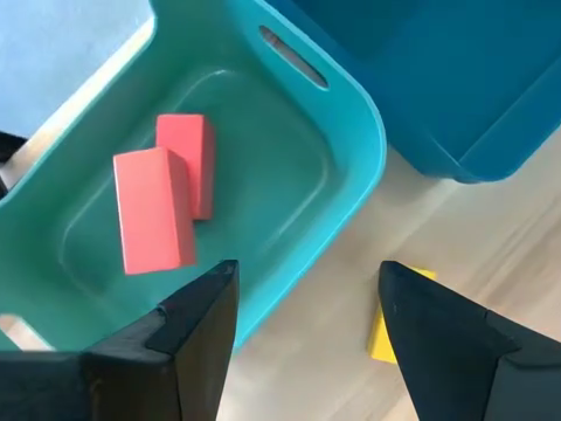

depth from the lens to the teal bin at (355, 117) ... 18.7 centimetres
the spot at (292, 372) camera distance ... 24.1 centimetres
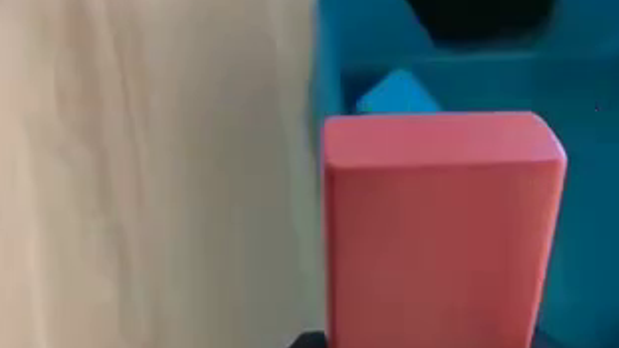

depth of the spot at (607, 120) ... 26.9 centimetres
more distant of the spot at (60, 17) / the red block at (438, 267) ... The spot at (60, 17)
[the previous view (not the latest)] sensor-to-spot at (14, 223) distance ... 21.4 centimetres
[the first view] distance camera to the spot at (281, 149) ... 24.6 centimetres
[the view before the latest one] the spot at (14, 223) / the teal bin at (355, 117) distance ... 19.8 centimetres
